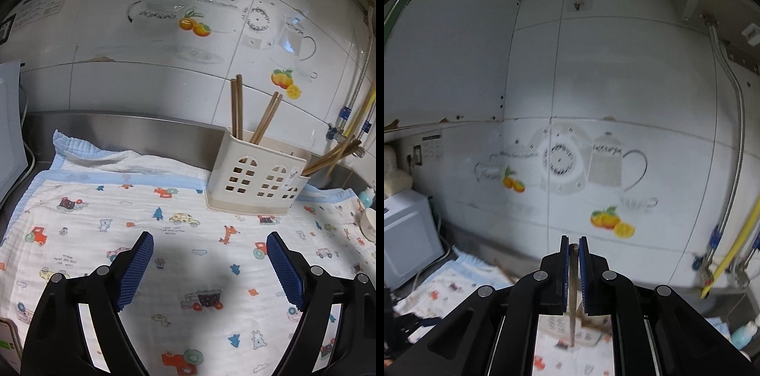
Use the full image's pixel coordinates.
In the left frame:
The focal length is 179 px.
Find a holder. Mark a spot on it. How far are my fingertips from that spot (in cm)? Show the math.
Where the fingertips would meet: at (209, 233), depth: about 13.1 cm
Holder: at (259, 181), depth: about 30.2 cm
Ahead = object depth - fingertip depth = 30.2 - 13.1 = 17.1 cm
Right of the fingertips: about 8.5 cm
Down from the fingertips: about -4.5 cm
Distance = sqrt(ahead^2 + right^2 + down^2) = sqrt(17.1^2 + 8.5^2 + (-4.5)^2) = 19.6 cm
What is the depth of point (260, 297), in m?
0.210
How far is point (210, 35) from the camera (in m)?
0.253
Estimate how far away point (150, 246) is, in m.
0.104
